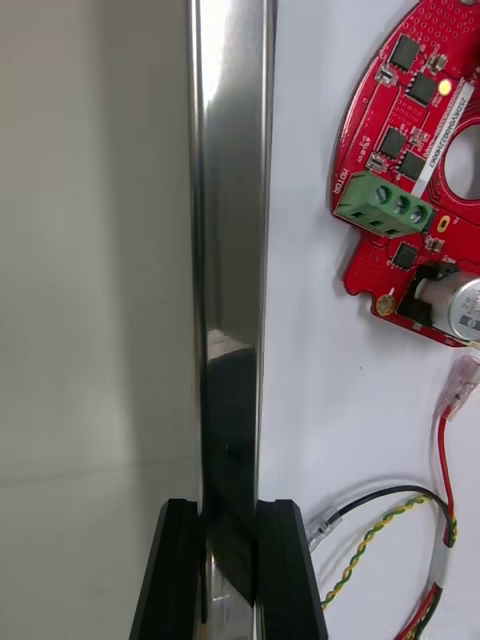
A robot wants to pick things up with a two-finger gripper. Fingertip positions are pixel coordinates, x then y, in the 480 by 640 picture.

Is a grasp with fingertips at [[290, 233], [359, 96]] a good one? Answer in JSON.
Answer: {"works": false, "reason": "misses"}

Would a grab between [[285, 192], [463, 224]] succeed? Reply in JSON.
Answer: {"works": true}

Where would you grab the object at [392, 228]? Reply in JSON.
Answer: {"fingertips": [[355, 263], [409, 150]]}

